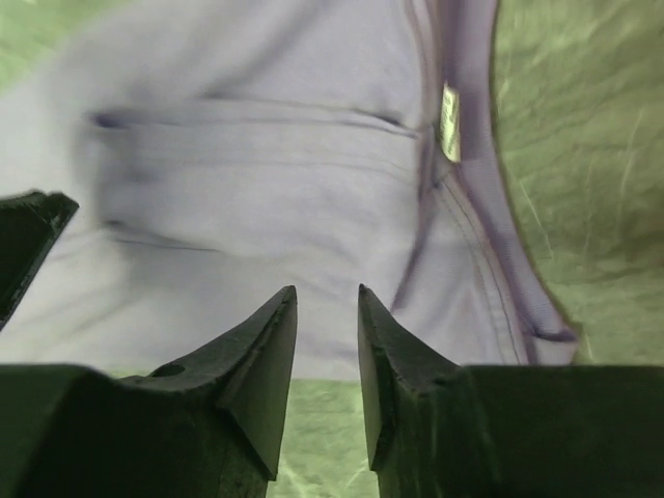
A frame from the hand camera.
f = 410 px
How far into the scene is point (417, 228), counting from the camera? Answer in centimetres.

Looks like 19.1 centimetres.

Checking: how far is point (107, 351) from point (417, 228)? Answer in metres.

~0.301 metres

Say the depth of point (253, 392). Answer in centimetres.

Point (253, 392) sits about 8.6 centimetres away.

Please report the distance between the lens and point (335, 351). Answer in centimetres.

It's about 23.6 centimetres away.

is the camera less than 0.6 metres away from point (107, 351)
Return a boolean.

True

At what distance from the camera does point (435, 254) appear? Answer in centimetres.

I'd say 19.1 centimetres.

